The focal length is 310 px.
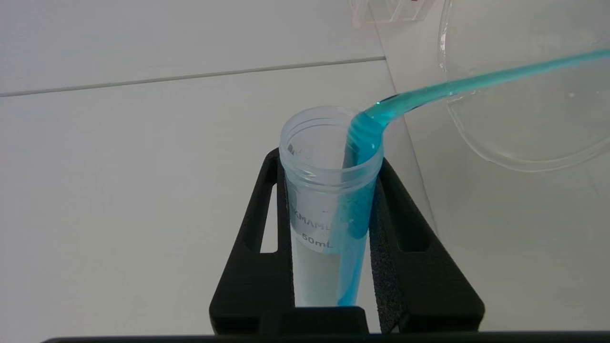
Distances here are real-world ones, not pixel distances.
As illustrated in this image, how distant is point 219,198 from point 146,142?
4.14 inches

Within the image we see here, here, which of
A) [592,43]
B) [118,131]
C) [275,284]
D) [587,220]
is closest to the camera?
[275,284]

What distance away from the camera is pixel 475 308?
63mm

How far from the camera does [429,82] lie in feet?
0.996

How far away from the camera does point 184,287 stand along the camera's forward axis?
301 millimetres

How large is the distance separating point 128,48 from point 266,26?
0.558ft

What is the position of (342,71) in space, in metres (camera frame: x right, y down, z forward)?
(0.051, -0.120, 0.379)

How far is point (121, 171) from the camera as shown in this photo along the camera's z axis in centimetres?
32.9

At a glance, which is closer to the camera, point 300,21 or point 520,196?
point 520,196

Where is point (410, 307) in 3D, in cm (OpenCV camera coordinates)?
(2.3, 2.9, 6.4)

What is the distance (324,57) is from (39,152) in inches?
13.34

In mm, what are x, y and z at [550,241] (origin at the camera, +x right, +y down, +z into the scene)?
(177, 51, 216)

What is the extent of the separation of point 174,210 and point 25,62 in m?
0.257

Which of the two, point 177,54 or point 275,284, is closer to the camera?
point 275,284

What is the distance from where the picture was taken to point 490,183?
0.270 m

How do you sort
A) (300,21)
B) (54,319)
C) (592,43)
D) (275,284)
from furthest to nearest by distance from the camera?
(300,21) → (54,319) → (592,43) → (275,284)

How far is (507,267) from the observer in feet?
0.861

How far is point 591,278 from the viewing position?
0.192 meters

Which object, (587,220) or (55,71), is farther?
(55,71)

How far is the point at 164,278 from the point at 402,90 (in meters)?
0.327

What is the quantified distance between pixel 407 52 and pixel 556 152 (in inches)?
7.28

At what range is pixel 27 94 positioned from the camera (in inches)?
13.65

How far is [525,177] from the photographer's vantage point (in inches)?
9.04
